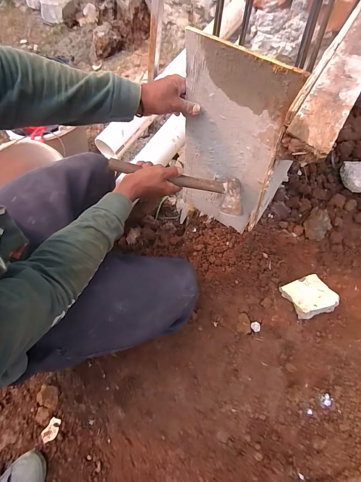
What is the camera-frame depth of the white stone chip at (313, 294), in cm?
61.6
